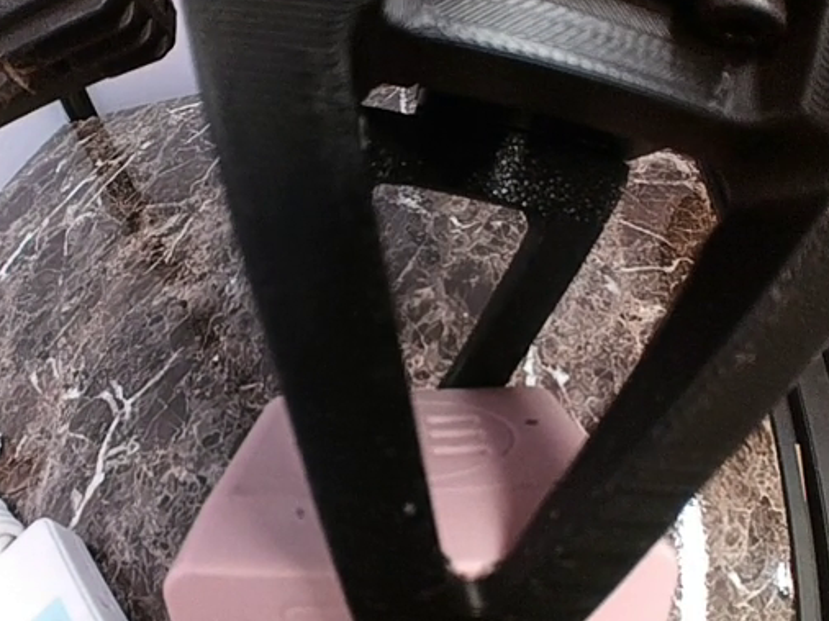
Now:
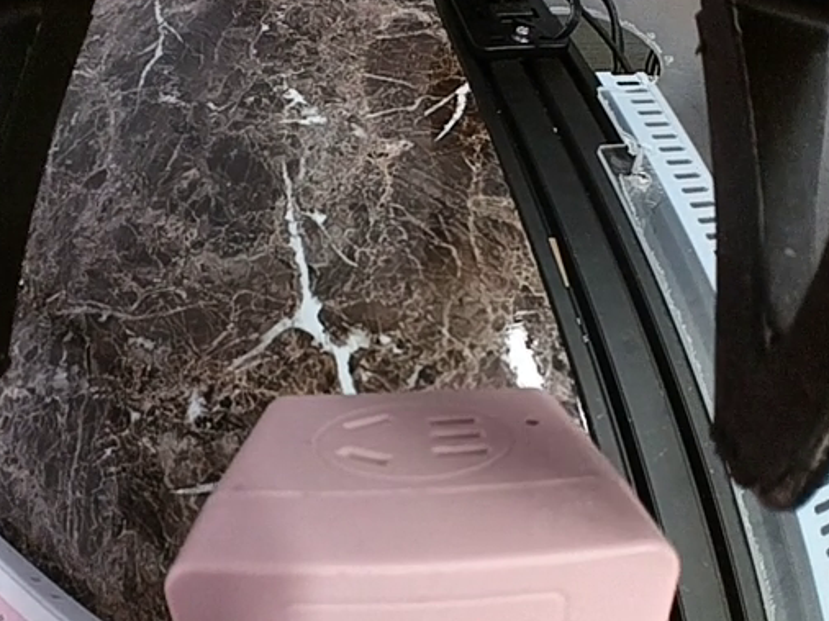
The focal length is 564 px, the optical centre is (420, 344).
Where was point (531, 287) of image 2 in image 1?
[771, 500]
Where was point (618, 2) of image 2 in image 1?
out of view
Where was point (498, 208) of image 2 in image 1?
hidden
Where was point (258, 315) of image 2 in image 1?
hidden
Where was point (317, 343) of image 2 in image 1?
hidden
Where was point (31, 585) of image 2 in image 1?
out of view
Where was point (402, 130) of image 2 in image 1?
[657, 293]
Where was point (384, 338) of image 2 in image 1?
hidden
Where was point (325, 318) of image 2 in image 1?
hidden
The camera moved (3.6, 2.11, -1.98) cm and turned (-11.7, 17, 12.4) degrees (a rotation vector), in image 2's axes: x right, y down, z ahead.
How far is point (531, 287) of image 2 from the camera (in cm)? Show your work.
Same point in image 1: (771, 500)
Lens distortion: too large to triangulate
Estimated depth ≈ 26.3 cm
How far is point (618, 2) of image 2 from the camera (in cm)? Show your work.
Same point in image 1: out of view, so can't triangulate
Estimated depth ≈ 37.7 cm
